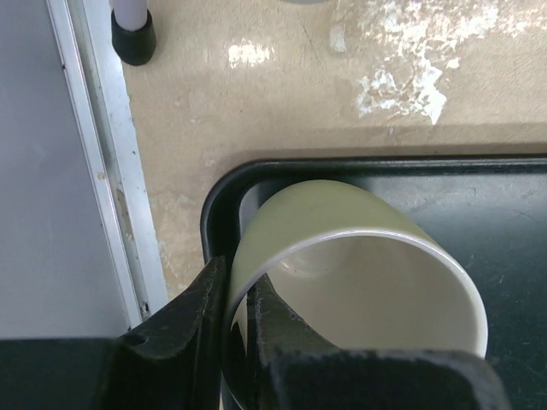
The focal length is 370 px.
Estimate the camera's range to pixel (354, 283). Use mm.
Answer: 191 mm
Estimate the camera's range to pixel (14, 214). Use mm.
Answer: 188 mm
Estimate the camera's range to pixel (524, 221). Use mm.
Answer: 202 mm
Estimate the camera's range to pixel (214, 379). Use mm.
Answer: 87 mm
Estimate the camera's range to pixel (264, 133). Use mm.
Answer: 195 mm
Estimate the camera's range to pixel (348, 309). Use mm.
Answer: 184 mm
